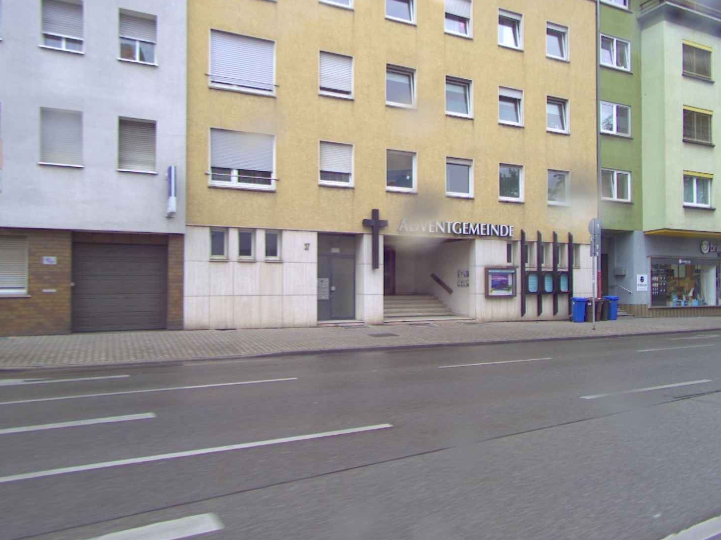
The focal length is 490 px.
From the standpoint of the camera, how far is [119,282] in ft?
44.6

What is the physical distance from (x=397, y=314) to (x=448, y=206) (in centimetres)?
436

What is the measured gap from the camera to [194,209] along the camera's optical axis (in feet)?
46.5

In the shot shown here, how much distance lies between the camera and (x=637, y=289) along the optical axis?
75.6ft

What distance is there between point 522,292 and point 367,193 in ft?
25.2

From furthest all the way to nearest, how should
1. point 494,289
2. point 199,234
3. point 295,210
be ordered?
point 494,289
point 295,210
point 199,234

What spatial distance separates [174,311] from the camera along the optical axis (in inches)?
550

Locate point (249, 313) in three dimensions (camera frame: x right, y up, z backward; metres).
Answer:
(-3.46, -1.28, -14.93)

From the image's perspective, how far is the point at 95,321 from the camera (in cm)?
1333

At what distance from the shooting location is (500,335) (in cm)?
1463

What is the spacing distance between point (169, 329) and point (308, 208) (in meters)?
5.67

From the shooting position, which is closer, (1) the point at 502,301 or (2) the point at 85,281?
(2) the point at 85,281

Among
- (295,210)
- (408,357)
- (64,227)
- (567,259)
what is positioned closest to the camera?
(408,357)

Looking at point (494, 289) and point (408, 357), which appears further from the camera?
point (494, 289)

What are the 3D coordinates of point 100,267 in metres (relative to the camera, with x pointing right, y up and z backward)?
(-7.35, 0.09, -13.39)

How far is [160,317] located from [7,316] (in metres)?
3.81

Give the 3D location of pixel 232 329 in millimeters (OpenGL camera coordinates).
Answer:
(-3637, -1624, -13607)

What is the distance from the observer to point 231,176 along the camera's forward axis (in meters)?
14.8

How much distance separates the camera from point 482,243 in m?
19.0

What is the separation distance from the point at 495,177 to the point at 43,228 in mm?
15420

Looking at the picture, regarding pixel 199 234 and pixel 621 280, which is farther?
pixel 621 280

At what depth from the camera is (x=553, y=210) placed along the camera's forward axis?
2067 cm

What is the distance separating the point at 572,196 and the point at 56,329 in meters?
19.5
